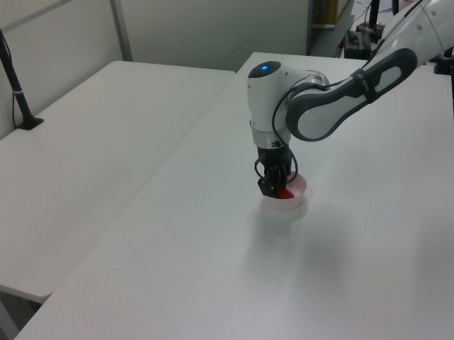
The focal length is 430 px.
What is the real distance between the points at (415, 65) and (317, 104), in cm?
18.5
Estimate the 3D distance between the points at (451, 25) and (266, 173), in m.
0.475
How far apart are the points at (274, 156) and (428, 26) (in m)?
0.396
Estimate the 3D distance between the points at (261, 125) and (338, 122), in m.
0.174
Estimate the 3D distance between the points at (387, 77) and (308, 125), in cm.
16.3
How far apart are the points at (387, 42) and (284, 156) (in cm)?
32.7
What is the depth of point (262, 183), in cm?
100.3
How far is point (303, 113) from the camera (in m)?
0.812
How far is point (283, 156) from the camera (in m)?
0.986
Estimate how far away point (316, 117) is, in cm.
80.8
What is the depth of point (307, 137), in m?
0.837
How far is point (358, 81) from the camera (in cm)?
78.6
